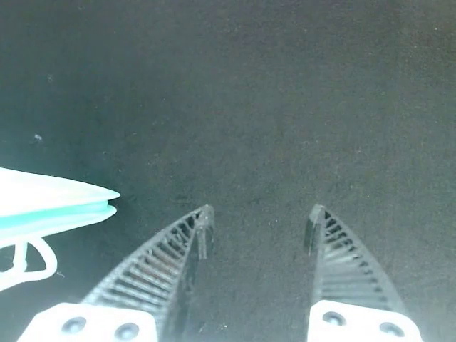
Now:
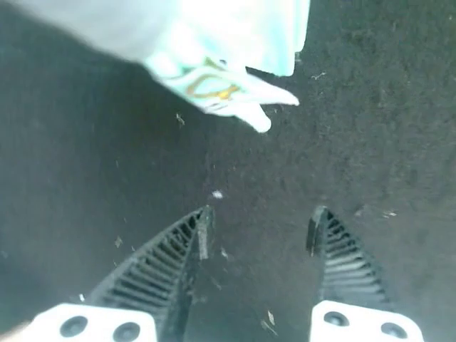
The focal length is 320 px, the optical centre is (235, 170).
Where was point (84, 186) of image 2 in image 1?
out of view
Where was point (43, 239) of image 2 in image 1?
out of view
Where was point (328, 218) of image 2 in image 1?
on the gripper
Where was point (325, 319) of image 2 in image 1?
on the gripper
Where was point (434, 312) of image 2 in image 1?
out of view
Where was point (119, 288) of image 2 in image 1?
on the gripper
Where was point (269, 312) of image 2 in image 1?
out of view
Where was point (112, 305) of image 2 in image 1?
on the gripper
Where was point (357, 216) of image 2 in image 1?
[197, 330]
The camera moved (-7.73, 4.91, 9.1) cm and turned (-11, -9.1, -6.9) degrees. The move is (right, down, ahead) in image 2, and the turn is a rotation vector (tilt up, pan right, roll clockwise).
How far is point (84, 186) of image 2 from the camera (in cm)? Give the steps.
Same point in image 1: out of view, so can't triangulate
Depth by eye ≈ 23.6 cm
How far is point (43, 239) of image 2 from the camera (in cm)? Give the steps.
Same point in image 1: out of view, so can't triangulate
Depth by eye ≈ 24.2 cm
